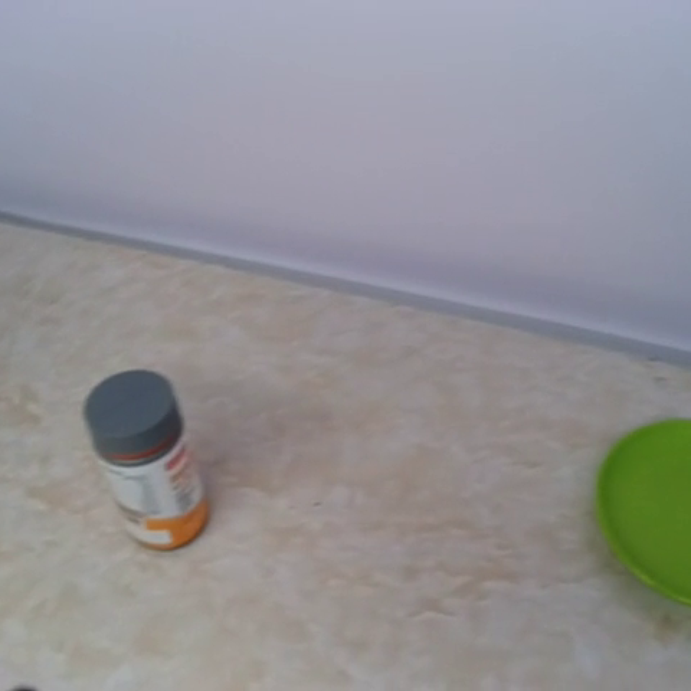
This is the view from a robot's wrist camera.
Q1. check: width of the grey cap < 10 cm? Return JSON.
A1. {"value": true}

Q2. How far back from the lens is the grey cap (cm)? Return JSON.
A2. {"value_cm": 37.9}

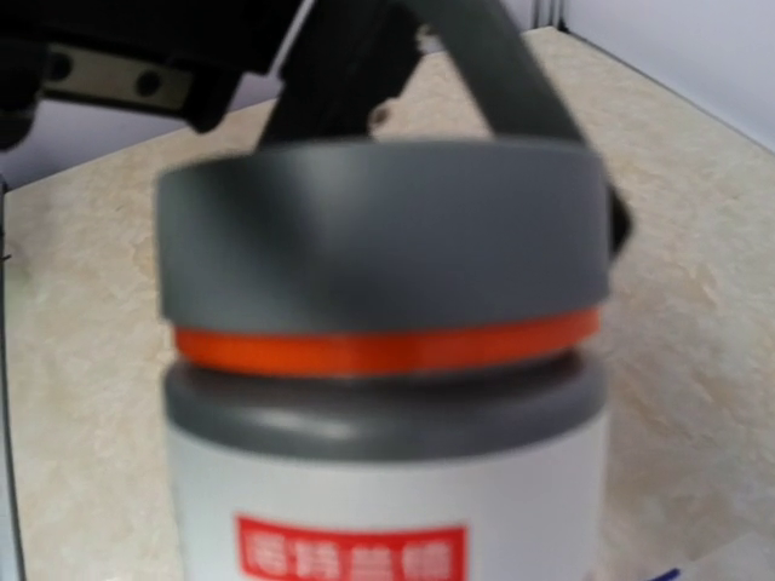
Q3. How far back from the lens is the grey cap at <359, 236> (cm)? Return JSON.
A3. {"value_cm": 4.6}

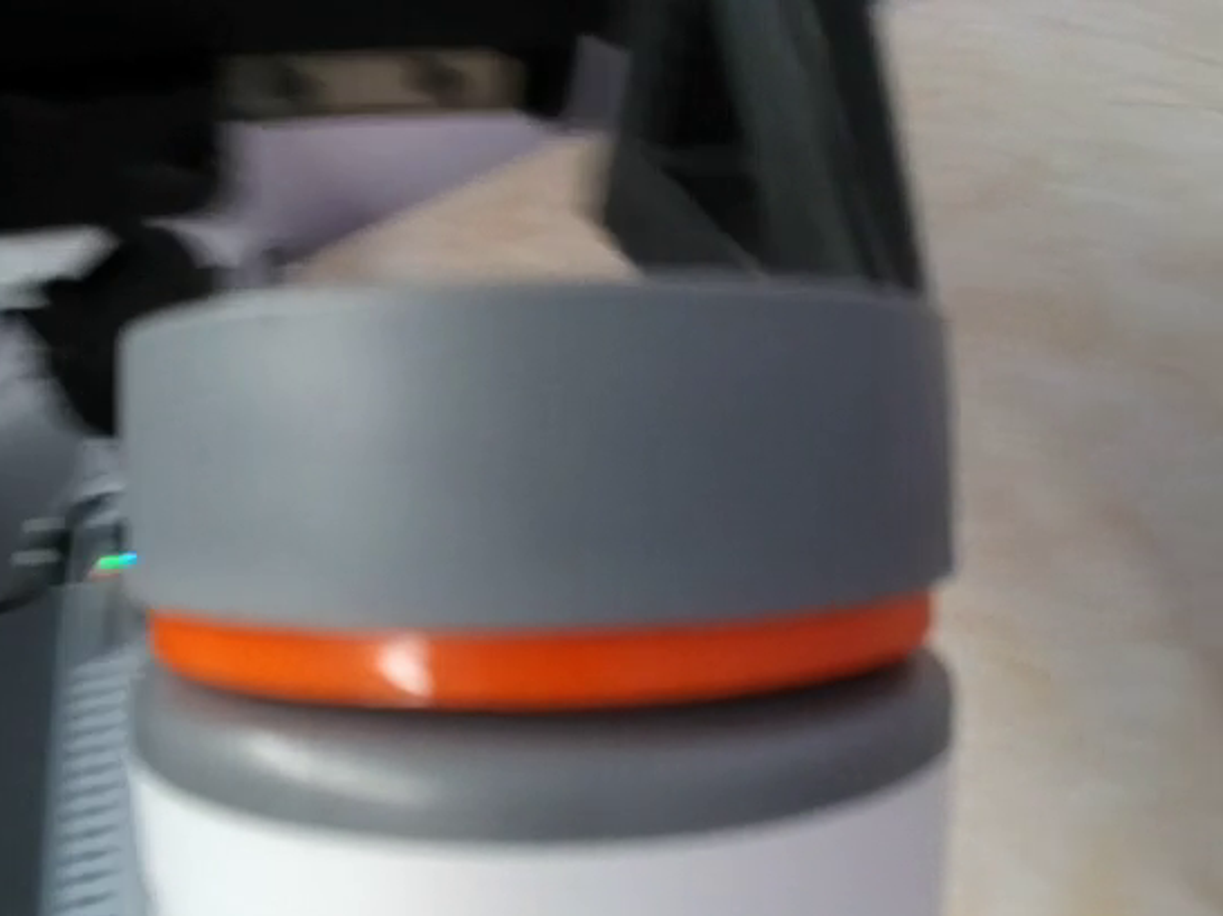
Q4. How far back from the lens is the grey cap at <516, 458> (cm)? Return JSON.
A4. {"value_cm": 4.8}

